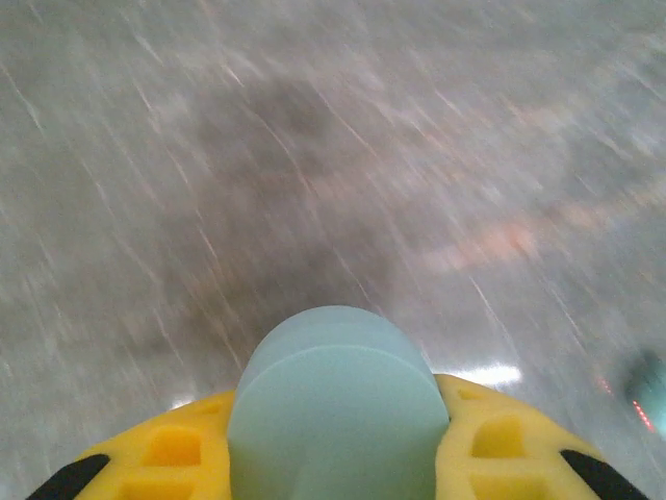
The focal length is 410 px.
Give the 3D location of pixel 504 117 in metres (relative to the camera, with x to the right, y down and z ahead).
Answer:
(0.044, -0.033, 0.102)

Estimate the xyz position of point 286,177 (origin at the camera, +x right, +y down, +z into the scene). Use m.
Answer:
(-0.010, -0.018, 0.098)

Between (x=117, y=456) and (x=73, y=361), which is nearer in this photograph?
(x=117, y=456)

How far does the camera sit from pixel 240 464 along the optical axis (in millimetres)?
66

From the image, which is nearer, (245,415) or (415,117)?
(245,415)

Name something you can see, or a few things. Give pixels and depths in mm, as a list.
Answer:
- pale blue charging case (338, 401): 66 mm

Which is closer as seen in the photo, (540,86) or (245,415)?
(245,415)

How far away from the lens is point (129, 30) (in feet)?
0.277

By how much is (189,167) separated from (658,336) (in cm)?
15.0

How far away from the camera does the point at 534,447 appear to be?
6.2cm

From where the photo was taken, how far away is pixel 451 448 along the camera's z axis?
6.2 cm

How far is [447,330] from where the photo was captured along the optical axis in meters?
0.117

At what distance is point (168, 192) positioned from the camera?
95mm

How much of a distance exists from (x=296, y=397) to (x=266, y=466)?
1.2 cm

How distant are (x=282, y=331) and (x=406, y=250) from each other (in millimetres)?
45

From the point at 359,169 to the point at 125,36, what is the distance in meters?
0.058

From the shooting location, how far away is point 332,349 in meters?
0.066

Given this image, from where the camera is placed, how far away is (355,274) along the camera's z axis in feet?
0.354
